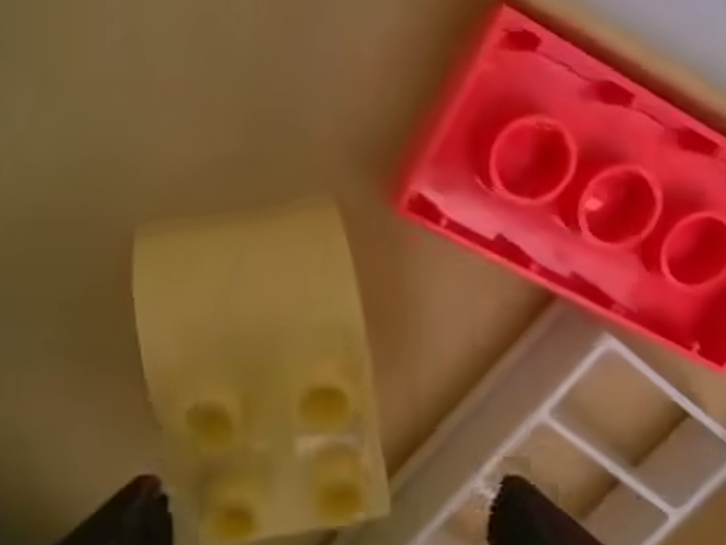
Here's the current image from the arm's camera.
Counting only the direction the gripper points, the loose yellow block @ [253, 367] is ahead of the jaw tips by 1.2 cm.
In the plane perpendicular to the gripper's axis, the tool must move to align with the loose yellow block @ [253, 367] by 1.1 cm left and 1.7 cm up.
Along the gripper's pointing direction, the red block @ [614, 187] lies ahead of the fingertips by 3.0 cm.
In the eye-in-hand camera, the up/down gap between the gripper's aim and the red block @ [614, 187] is 3.8 cm up.
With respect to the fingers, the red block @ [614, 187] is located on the right.
